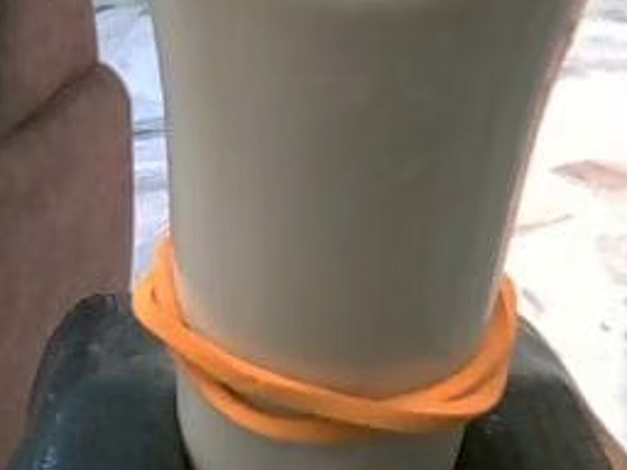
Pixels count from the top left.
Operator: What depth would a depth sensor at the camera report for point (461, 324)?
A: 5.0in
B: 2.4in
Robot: B
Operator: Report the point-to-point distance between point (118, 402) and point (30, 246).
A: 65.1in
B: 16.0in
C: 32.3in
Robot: C
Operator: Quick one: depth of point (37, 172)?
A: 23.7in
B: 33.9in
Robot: B
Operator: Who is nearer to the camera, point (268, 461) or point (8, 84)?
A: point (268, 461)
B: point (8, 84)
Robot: A
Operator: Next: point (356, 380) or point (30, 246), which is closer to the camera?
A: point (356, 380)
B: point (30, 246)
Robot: A
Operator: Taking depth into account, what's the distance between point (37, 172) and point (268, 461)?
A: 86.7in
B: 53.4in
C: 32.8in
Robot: C
